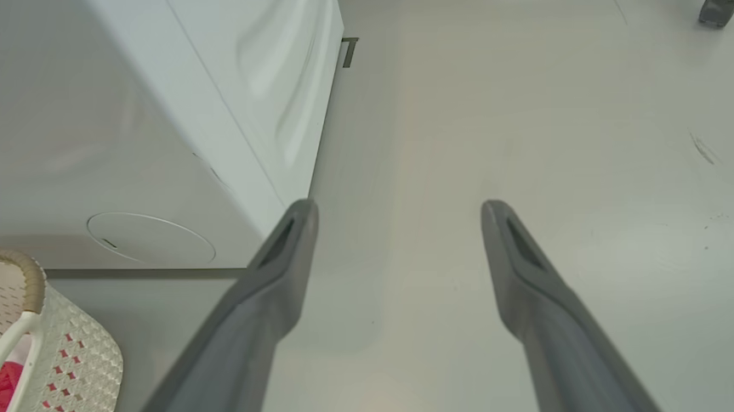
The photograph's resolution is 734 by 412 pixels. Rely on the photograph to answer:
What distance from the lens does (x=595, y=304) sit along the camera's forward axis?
1.205 ft

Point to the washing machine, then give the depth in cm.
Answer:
(94, 81), 21.9 cm

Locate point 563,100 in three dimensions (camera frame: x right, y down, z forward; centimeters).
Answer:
(25.0, -13.4, 51.6)

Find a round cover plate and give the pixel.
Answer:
(150, 237)

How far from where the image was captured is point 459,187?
464 mm

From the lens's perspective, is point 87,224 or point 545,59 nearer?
point 87,224

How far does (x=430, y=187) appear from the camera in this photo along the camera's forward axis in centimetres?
47.1

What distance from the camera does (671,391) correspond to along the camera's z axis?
31.9cm

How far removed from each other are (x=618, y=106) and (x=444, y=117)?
0.215 metres

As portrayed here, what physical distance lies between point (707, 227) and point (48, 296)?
0.568 metres

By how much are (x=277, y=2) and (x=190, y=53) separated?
0.165m

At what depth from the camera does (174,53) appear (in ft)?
0.795

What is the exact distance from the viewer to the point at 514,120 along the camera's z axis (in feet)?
1.671

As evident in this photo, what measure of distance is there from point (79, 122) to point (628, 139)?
0.520 meters

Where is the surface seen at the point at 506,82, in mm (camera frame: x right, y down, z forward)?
(189, -167, 551)

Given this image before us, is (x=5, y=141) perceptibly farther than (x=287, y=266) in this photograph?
Yes

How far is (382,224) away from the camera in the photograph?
452 mm

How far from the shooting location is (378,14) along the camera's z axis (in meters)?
0.696

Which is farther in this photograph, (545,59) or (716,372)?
(545,59)
